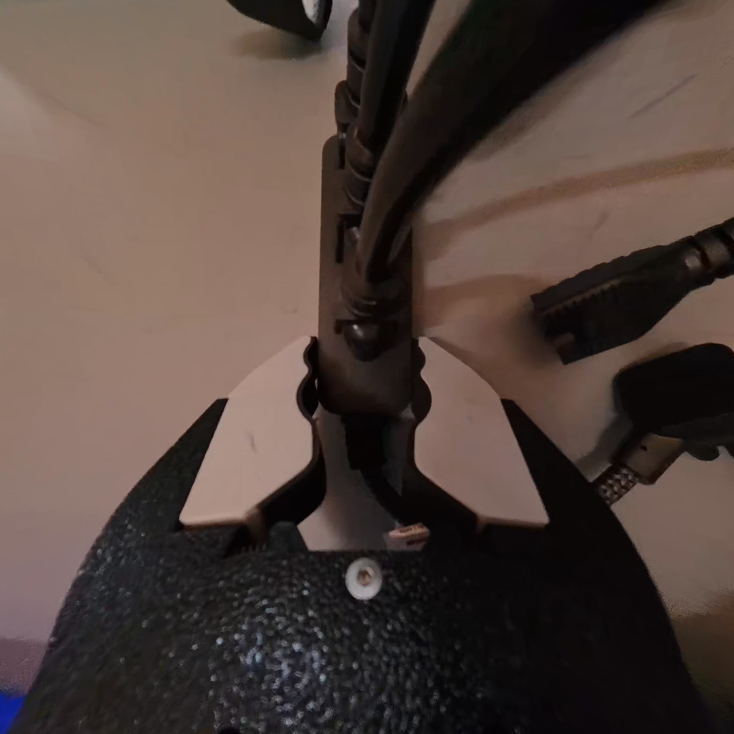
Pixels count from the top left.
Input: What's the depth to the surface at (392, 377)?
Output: 117 mm
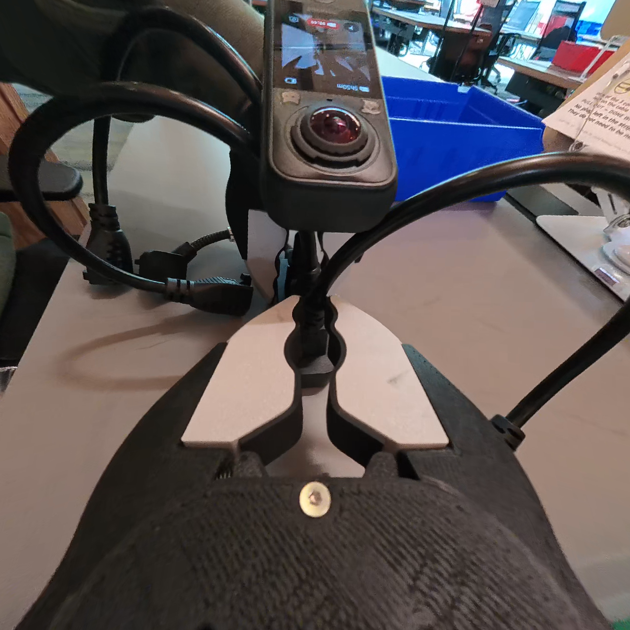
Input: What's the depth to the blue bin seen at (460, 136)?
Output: 319 mm
